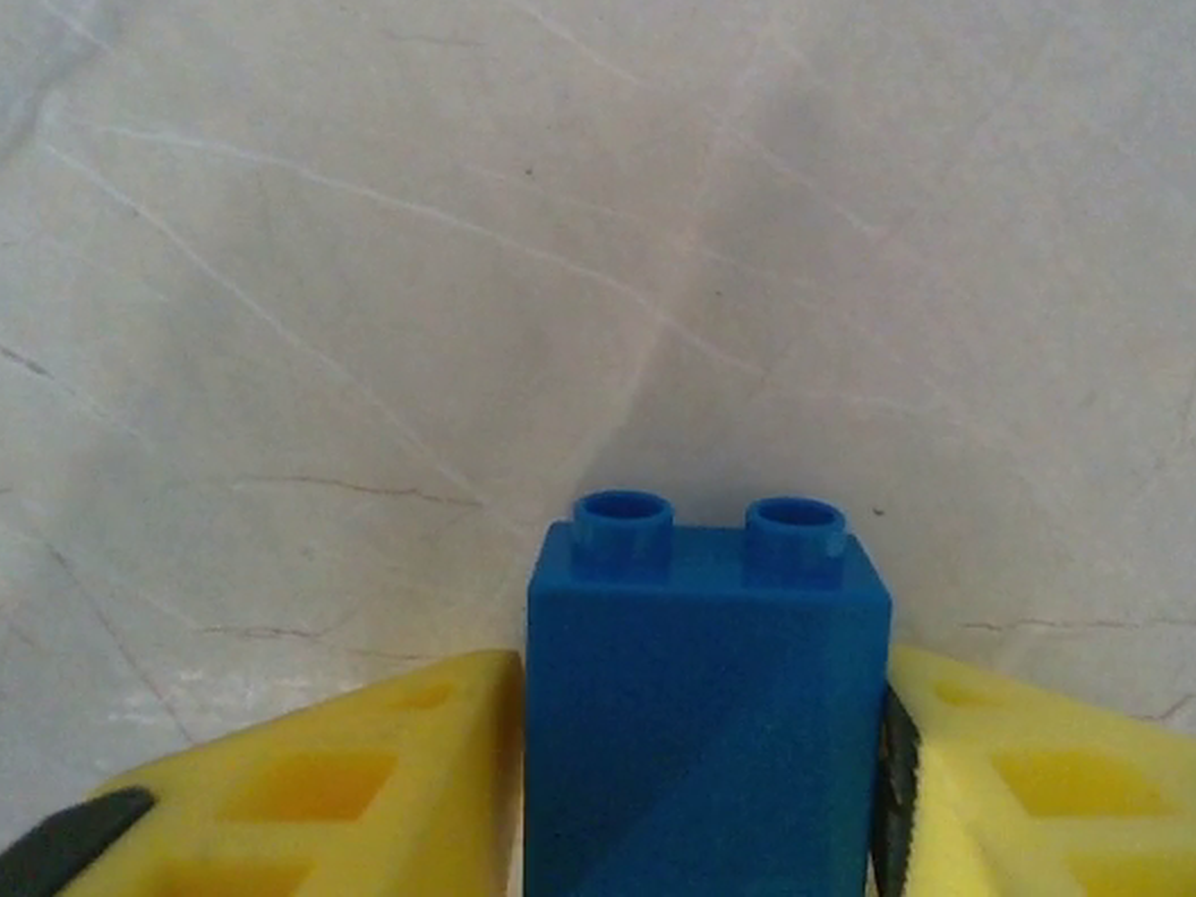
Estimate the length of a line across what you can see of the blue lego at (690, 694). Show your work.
Real span ≈ 3.1 cm
Edge pixels: (525, 693), (883, 697)
Span in the image = sqrt((883 - 525)^2 + (697 - 693)^2) = 358 px
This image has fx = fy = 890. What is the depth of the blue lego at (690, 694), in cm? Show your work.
Depth = focal length * real span / span in the image = 890 * 3.1 / 358 = 7.7 cm
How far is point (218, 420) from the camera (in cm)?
8.9
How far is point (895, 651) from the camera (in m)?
0.087
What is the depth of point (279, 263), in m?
0.086
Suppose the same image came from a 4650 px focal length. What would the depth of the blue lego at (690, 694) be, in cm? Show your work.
Depth = focal length * real span / span in the image = 4650 * 3.1 / 358 = 40.3 cm
